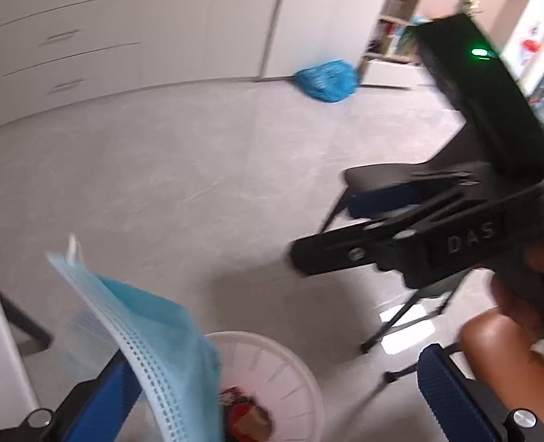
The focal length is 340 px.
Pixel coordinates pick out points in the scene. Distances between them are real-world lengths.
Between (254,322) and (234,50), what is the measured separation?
5.224ft

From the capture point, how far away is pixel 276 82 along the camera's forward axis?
2.153m

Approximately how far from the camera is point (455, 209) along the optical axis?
0.120 meters

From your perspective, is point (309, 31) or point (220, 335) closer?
point (220, 335)

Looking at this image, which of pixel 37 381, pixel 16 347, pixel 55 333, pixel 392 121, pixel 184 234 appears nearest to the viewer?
pixel 16 347

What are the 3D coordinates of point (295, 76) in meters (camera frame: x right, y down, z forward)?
(0.154, -1.012, 2.188)

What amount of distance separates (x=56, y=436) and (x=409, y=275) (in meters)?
0.124

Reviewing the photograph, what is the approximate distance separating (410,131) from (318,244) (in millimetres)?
2300

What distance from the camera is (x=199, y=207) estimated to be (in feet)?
4.394

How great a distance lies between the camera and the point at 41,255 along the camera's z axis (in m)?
1.055

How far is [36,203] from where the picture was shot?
1.194m

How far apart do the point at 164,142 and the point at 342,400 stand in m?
1.361

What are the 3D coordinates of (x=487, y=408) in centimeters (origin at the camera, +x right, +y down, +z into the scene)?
(5.8, 4.9, 6.6)

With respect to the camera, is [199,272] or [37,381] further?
[199,272]

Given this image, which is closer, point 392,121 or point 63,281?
point 63,281

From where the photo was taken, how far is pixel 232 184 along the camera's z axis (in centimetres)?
145.5

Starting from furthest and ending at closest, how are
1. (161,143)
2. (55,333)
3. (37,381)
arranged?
(161,143) → (55,333) → (37,381)

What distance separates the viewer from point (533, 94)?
322.4cm

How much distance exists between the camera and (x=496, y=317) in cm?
71.7

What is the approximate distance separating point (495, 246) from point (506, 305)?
0.069 m

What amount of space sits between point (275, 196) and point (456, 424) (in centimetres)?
139.4

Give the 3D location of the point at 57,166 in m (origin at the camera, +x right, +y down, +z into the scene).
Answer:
(-1.004, -0.285, 1.343)

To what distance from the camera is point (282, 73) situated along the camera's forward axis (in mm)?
2134
